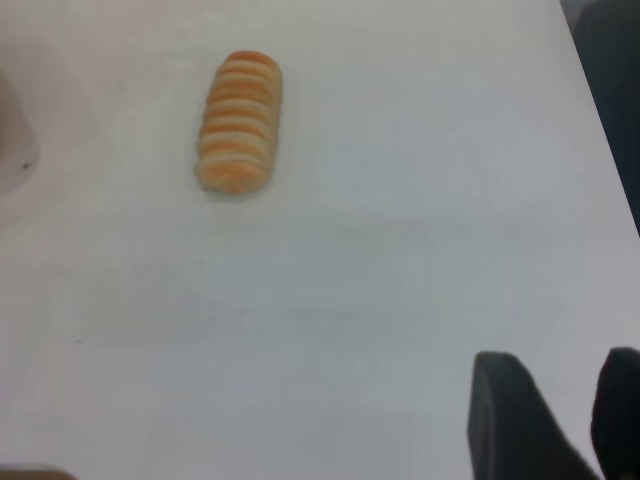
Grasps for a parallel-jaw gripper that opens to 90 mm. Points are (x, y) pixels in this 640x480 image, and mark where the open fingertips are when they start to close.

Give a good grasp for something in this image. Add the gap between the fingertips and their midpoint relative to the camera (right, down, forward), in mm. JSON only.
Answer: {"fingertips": [[194, 125], [290, 134]], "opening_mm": 84, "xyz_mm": [-63, -101, 533]}

